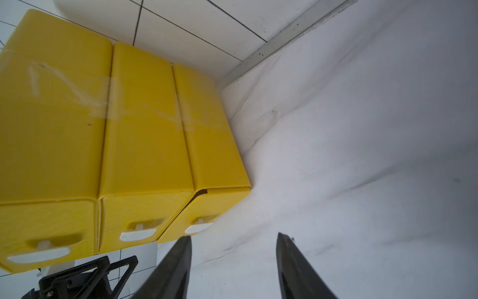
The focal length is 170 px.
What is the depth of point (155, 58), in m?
0.233
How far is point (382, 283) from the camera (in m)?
0.106
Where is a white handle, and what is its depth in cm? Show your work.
Position in the image: (140, 234)
Opposite edges: (119, 238), (148, 228)
Span in pixels = sqrt((148 - 119)^2 + (238 - 228)^2) = 31 px
True span: about 3.4 cm
Distance from the camera = focal length * true span / span in pixels = 170 * 3.4 / 31 = 18.6 cm
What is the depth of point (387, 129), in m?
0.110
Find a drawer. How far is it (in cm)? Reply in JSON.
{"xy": [48, 232], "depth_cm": 13.3}
